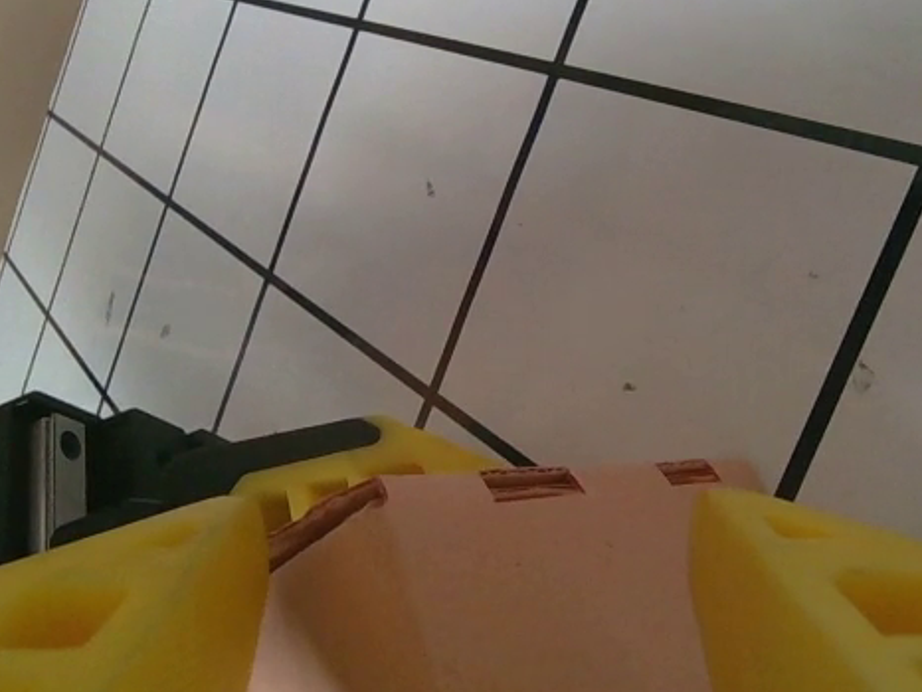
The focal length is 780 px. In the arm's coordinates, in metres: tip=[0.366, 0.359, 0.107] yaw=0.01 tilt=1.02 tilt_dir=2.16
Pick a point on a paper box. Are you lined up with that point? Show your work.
Paper box: pixel (497, 596)
Where the gripper would land if lowered straight down: (654, 525)
Gap right in the picture ≈ -0.003 m
Gap up in the picture ≈ -0.008 m
Picture right, in the arm's axes = (cos(yaw), sin(yaw)) = (cos(0.01), sin(0.01)) = (1.000, 0.010)
Picture up, in the arm's axes = (-sin(yaw), cos(yaw)) = (-0.010, 1.000)
Move = gap right × picture right + gap up × picture up = -0.003 × (1.000, 0.010) + (-0.008) × (-0.010, 1.000) = (-0.003, -0.008) m
New position = tip + move = (0.366, 0.359) + (-0.003, -0.008) = (0.363, 0.351) m
Distance to move = √((-0.003)² + (-0.008)²) = 0.009 m
Lined up (within 0.02 m)? 0.009 < 0.02, so yes
